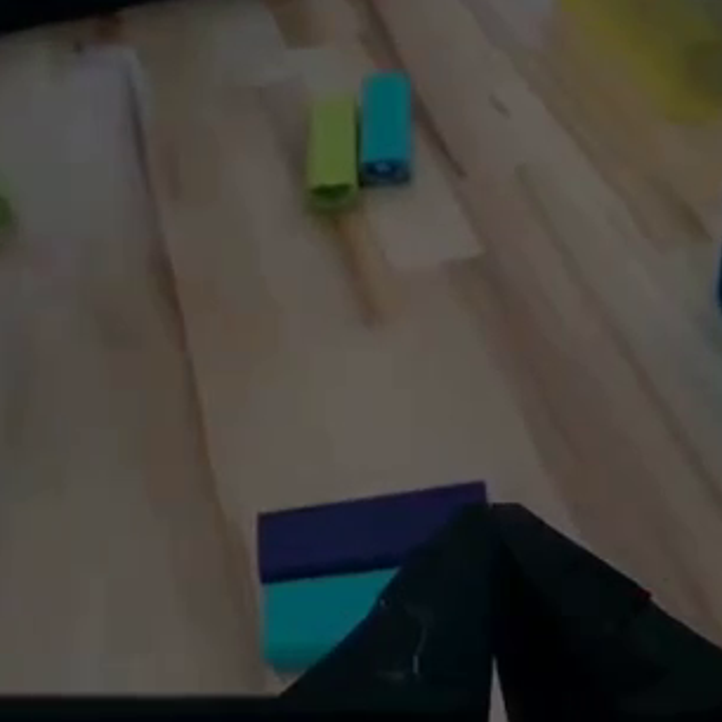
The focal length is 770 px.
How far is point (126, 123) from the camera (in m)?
0.420
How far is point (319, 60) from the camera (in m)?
0.448
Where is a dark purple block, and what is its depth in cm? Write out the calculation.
Pixel: (340, 539)
Opposite edges: (367, 498), (378, 568)
Apparent size = sqrt((378 - 367)^2 + (568 - 498)^2) = 71 px
True size: about 2.4 cm
Distance from the camera = focal length * true size / apparent size = 770 * 2.4 / 71 = 26.0 cm
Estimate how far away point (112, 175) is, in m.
0.392
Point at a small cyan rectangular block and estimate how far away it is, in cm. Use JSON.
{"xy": [388, 128], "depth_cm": 37.7}
